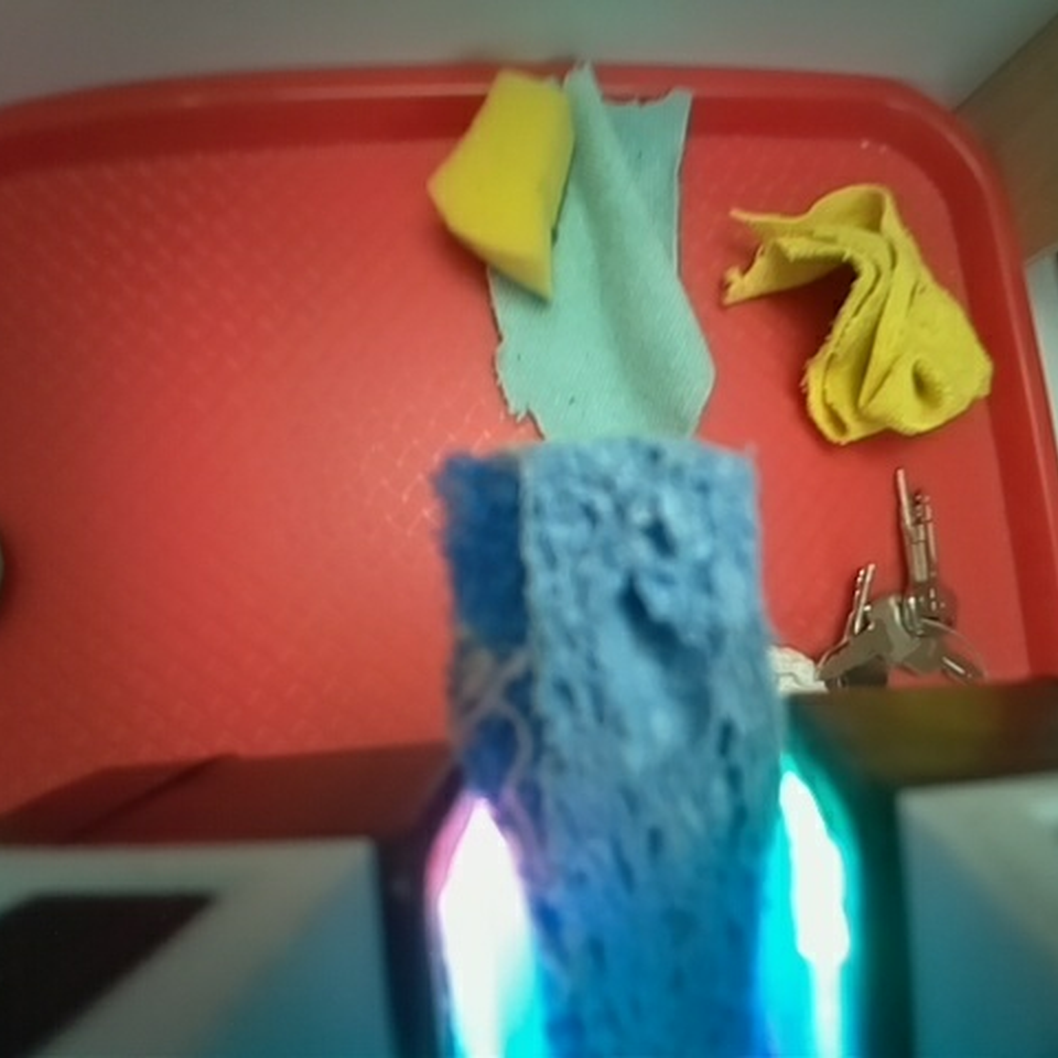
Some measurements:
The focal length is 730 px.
> Told to pick the object farther right in the photo, which should the robot choose: the yellow sponge or the yellow rag?
[A] the yellow sponge
[B] the yellow rag
B
> If some code reports x(the yellow sponge) > x(the yellow rag) for this photo, which way across the image, right or left, does its x-axis run?
[A] left
[B] right
A
> To blur out the part of the tray at (236, 444) for privacy, which half of the image should I blur, right or left?
[A] right
[B] left
B
